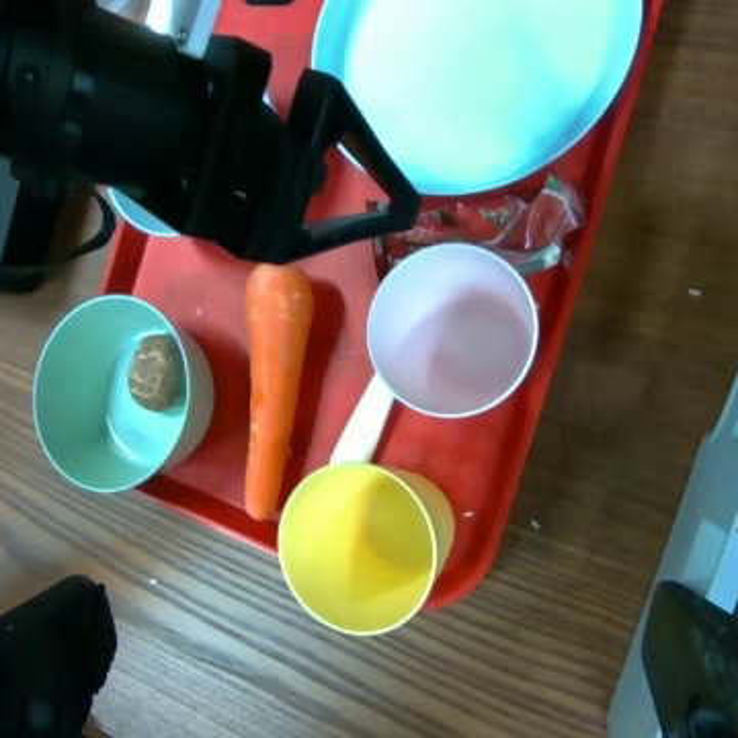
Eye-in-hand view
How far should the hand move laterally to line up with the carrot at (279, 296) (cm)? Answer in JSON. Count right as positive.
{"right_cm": -5.3}
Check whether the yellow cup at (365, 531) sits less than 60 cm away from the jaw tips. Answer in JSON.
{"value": true}
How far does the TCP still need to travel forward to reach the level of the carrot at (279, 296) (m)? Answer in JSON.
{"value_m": 0.283}
